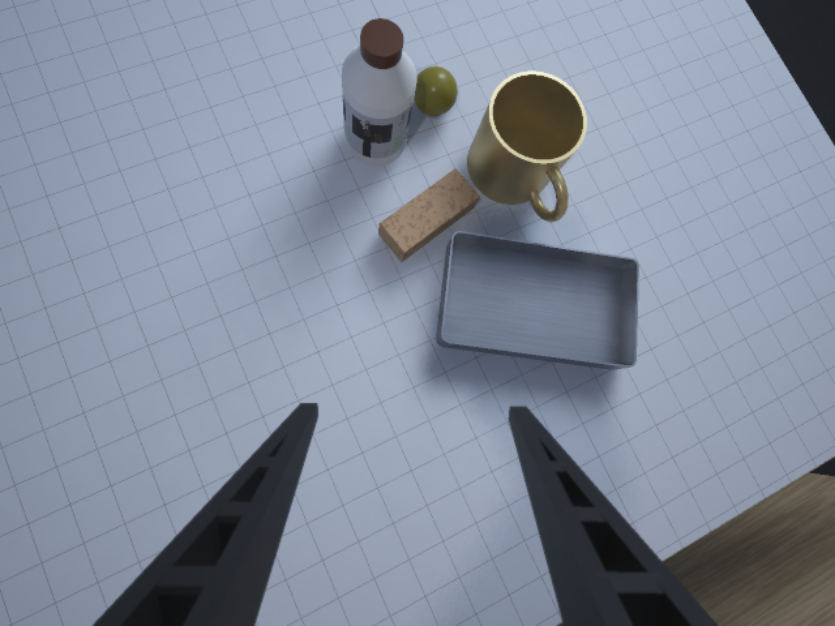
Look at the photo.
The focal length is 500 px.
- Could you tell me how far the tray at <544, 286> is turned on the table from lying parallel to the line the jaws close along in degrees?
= 6
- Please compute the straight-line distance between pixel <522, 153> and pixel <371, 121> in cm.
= 16
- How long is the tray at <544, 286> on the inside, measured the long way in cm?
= 17
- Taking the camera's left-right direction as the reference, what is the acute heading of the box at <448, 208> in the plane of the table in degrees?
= 39
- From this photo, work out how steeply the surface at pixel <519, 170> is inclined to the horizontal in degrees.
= 90
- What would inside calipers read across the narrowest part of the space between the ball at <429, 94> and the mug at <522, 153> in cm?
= 3
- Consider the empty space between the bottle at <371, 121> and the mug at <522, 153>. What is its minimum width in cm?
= 6
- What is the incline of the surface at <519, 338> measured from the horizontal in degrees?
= 0
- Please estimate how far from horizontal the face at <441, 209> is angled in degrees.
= 0
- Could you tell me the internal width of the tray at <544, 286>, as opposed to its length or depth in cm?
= 10
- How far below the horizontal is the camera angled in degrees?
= 77
